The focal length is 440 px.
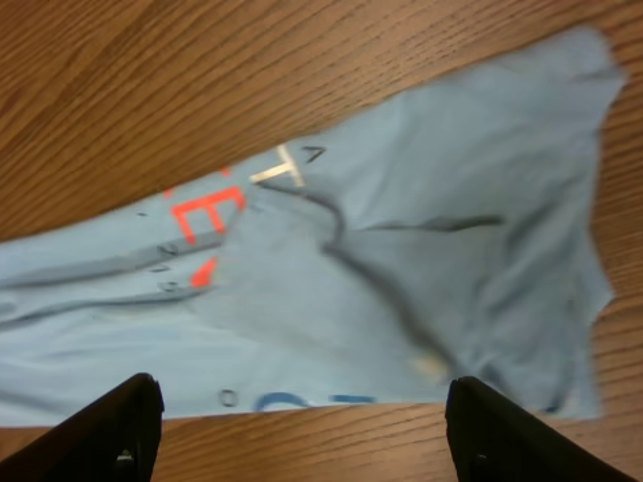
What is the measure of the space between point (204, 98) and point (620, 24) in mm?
239

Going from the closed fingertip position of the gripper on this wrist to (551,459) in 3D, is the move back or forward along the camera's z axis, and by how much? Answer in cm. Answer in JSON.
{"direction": "back", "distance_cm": 3.5}

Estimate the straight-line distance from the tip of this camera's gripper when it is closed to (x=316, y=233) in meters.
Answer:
0.20

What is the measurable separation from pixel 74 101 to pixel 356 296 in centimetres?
25.3

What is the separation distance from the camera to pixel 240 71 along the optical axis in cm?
27.8

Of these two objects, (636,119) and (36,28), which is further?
(36,28)

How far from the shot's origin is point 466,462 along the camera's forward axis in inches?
3.43

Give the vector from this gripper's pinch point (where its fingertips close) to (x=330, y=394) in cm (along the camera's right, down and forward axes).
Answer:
(1.0, 8.1, 23.2)

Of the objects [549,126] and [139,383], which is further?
[549,126]

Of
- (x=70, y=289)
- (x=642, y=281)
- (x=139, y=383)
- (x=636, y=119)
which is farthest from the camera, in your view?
(x=70, y=289)

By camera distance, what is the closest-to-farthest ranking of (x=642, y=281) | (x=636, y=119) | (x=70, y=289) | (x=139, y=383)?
(x=139, y=383), (x=636, y=119), (x=642, y=281), (x=70, y=289)

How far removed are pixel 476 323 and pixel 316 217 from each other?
124 mm

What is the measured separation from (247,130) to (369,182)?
8.8 cm

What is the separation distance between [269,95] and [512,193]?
0.16 meters

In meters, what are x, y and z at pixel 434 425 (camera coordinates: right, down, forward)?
(0.080, 0.131, 0.312)

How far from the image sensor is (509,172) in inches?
10.02

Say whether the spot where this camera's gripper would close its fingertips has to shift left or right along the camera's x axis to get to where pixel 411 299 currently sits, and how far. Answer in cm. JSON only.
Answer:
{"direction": "right", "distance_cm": 6.3}

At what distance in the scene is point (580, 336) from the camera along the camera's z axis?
0.27 m

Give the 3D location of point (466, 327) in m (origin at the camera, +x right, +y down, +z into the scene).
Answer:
(0.094, 0.056, 0.287)

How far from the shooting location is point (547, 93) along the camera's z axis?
0.785ft

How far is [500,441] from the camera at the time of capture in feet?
0.24

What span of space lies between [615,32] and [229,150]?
227mm

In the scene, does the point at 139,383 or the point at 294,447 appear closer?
the point at 139,383

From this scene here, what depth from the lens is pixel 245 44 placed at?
27.2 cm

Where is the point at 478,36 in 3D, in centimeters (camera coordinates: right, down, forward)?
(8.6, -11.2, 24.0)

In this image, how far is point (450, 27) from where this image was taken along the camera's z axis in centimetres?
24.2

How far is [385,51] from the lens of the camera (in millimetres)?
254
